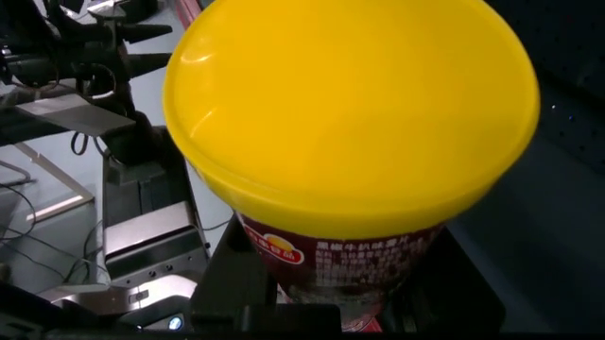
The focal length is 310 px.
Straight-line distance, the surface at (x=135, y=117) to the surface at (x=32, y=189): 73.5 inches.
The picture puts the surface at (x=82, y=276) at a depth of 56.0 inches.
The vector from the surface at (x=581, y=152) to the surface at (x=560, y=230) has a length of 4.0 inches.
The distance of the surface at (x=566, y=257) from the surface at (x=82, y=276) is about 68.7 inches.
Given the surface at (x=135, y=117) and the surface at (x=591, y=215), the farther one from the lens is the surface at (x=135, y=117).
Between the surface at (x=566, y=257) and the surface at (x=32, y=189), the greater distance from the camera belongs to the surface at (x=32, y=189).
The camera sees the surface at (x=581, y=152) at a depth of 13.9 inches.
